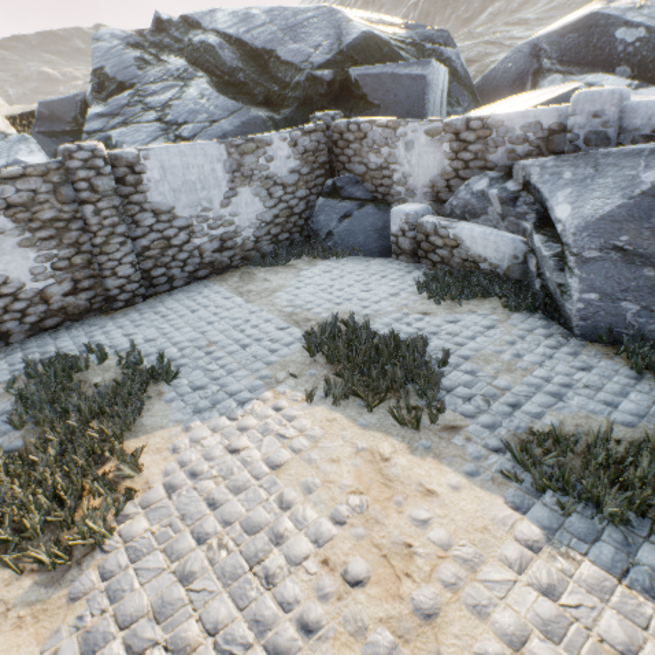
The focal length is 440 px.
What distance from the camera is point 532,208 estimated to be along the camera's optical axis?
7.35m

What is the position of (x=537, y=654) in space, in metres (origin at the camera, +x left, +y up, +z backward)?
(-1.39, -2.14, -3.16)

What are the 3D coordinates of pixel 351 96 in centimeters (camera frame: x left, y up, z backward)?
(-73, 706, -1272)

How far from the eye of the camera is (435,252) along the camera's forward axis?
9.18 m

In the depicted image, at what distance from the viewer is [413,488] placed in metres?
4.40

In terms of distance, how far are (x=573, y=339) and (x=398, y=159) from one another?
562 centimetres

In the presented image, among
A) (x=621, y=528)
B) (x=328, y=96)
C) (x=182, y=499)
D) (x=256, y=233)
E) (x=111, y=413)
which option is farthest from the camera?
(x=328, y=96)

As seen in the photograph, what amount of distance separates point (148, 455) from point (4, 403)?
9.41 feet

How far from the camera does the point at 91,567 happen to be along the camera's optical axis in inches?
157

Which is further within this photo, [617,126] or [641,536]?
[617,126]

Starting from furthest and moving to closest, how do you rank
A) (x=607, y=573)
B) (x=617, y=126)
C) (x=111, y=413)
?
(x=617, y=126) → (x=111, y=413) → (x=607, y=573)

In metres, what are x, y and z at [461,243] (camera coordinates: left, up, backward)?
(-2.65, 1.70, -8.60)

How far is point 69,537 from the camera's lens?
4.29 m

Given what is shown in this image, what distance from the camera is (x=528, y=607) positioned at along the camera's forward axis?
340cm

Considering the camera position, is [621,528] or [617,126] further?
[617,126]

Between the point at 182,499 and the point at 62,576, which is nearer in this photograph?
the point at 62,576

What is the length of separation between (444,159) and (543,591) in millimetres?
7847

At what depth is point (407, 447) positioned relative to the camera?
4.88 metres

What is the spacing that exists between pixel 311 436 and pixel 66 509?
2522 millimetres

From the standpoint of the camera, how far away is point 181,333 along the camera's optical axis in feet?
25.4

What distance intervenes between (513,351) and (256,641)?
467 centimetres

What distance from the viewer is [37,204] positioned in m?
7.52

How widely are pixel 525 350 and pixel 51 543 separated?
5.89m
